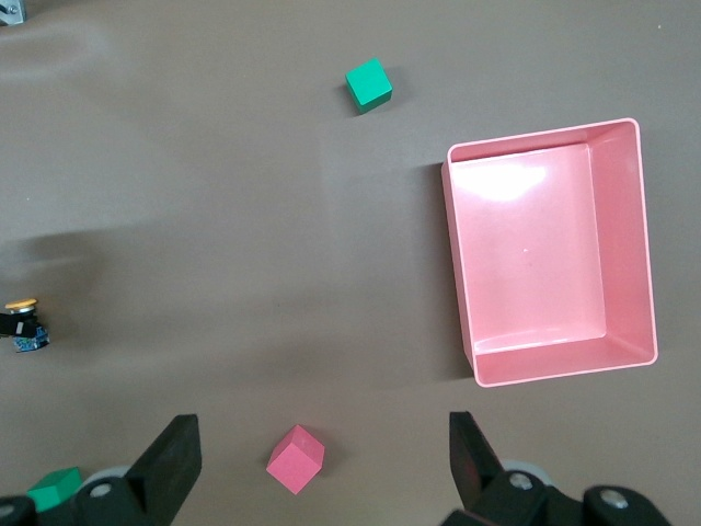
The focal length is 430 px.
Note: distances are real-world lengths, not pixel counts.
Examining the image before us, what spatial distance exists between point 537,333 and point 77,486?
0.780 m

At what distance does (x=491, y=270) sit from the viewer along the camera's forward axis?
64.6cm

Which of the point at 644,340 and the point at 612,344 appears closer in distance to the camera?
the point at 644,340

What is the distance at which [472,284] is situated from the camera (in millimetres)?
650

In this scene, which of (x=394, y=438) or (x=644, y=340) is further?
(x=394, y=438)

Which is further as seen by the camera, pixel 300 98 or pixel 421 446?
pixel 421 446

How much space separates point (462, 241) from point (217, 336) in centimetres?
41.1

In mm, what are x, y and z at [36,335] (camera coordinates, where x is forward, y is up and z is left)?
(651, -110, 491)

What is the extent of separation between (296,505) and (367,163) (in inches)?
22.29

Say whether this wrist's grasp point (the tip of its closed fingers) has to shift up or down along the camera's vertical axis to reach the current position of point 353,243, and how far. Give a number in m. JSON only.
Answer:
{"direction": "up", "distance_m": 0.092}

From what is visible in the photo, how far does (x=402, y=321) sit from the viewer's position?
2.166 feet

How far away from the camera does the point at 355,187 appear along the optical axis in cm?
64.2

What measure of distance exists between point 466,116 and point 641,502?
1.991 ft

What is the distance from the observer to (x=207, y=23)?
0.621 m

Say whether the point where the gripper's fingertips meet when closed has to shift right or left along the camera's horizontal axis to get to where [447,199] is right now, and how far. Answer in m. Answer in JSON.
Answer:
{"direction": "right", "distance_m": 0.147}

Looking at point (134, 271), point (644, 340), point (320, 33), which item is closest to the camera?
point (644, 340)

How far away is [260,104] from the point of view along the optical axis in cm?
63.2

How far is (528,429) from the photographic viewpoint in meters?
0.671

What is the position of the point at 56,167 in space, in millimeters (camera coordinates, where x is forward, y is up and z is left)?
(650, 151, 460)

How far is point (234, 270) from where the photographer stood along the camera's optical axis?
659 millimetres

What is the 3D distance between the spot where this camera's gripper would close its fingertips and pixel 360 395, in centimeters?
53.2

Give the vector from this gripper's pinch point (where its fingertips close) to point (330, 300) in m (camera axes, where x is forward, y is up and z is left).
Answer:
(0.496, 0.004, 0.025)

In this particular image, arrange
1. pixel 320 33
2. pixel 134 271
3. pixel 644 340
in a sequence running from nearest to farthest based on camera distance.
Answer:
pixel 644 340 < pixel 320 33 < pixel 134 271

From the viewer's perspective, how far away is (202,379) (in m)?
0.679

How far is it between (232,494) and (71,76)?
708 millimetres

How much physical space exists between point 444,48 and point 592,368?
1.623 ft

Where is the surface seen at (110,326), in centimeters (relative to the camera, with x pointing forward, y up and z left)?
(67.4, -9.8, 38.9)
